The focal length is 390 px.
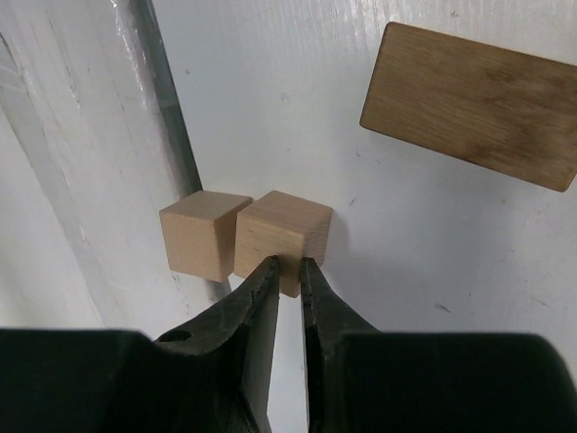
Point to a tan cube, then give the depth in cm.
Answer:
(286, 225), 14.7 cm

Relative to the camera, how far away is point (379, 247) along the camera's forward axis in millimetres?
161

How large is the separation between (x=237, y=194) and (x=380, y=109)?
9.0 cm

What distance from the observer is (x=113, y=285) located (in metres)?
0.248

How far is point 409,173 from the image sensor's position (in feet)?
0.470

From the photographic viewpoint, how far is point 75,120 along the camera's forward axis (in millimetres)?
207

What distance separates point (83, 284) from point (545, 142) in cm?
31.7

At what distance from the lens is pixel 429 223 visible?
147mm

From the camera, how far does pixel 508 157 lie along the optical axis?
101mm

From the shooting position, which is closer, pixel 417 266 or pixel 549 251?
pixel 549 251

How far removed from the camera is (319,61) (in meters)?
0.143

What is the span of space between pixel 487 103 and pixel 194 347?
0.092m

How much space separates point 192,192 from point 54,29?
4.04 inches

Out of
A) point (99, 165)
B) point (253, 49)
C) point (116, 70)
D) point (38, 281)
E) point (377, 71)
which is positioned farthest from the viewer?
point (38, 281)

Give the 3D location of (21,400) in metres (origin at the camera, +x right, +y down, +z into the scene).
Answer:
(-0.022, 0.015, 0.032)

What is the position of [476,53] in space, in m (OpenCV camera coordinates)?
(0.048, -0.042, 0.095)

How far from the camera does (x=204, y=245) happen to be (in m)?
0.163
